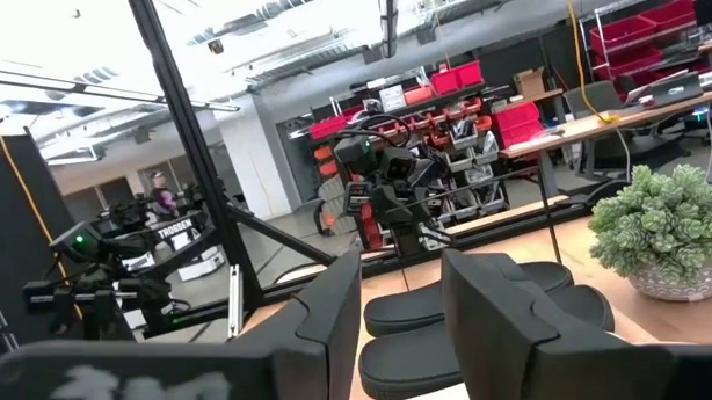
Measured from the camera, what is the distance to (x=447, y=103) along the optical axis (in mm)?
2228

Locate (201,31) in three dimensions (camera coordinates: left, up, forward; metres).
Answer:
(1.529, 1.663, 3.713)

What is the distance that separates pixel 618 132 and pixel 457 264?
2.782 m

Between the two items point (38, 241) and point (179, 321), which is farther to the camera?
point (38, 241)

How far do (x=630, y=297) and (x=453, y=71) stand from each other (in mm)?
1980

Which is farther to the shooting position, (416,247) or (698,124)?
(698,124)

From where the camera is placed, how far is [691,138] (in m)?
2.646

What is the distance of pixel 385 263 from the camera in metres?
0.785

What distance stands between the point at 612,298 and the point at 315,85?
188.06 inches

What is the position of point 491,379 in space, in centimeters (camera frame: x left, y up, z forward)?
(-2.6, -3.5, 7.2)

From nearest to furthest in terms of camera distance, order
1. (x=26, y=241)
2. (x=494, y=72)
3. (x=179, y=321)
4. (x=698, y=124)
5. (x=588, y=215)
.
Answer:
(x=588, y=215) → (x=179, y=321) → (x=26, y=241) → (x=698, y=124) → (x=494, y=72)

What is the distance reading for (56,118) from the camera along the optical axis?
4412mm

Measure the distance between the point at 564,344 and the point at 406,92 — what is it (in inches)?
90.92

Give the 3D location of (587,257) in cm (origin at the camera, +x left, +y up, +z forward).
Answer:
(-35.8, -9.0, 56.7)

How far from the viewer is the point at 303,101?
4.905 meters

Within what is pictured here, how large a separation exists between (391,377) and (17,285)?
7.185 feet

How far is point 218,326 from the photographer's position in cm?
82.4

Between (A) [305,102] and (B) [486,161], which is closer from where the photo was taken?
(B) [486,161]

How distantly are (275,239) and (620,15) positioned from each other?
5238mm

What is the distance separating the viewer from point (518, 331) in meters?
0.061

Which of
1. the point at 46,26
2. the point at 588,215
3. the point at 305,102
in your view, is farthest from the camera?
the point at 305,102

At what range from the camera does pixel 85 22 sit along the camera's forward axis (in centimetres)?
330.1

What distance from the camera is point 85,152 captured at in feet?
15.376
